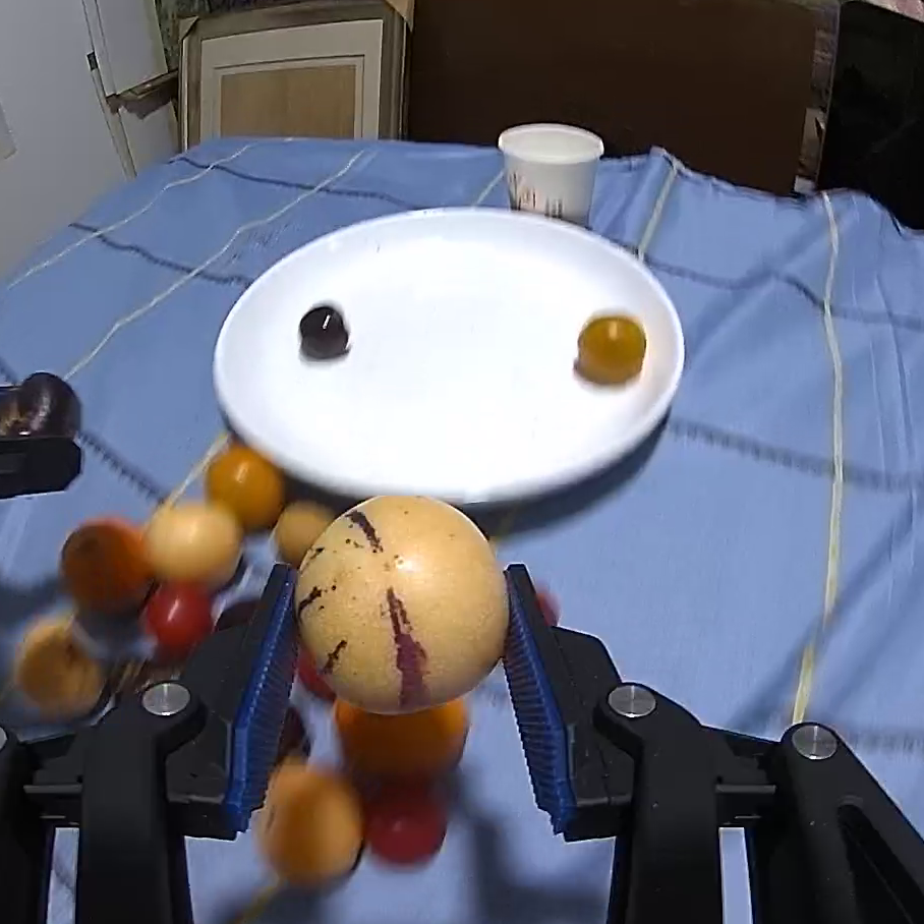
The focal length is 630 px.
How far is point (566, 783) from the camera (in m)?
0.063
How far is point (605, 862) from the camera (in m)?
0.168
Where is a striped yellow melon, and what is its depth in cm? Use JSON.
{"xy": [403, 603], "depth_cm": 9.7}
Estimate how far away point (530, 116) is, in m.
1.169
